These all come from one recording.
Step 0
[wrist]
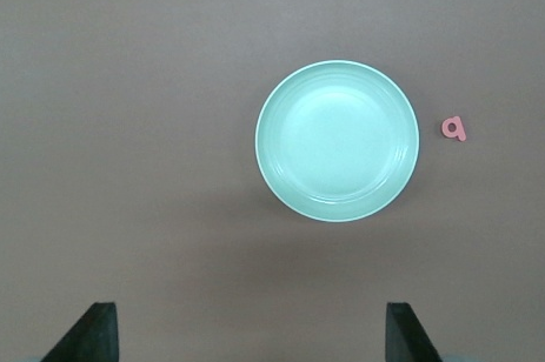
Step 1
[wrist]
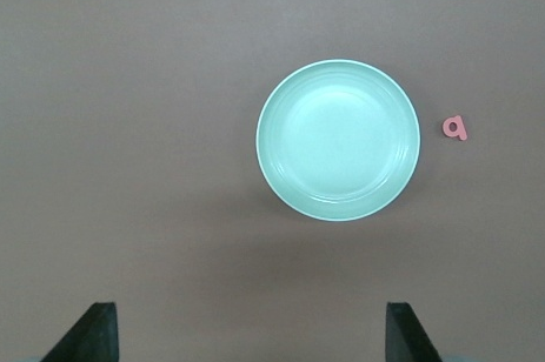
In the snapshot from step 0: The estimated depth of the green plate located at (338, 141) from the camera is 22 inches.
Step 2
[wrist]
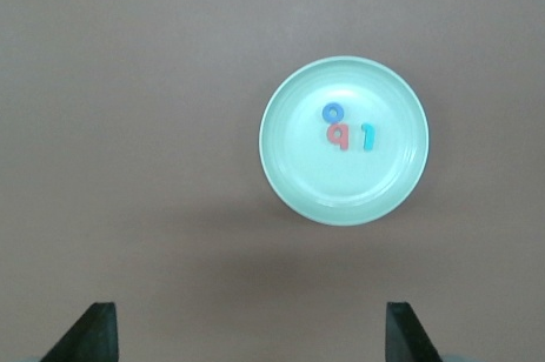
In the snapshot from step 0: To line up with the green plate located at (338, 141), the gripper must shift right.
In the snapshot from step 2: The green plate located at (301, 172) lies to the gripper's right.
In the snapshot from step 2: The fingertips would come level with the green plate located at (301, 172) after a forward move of 15 inches.
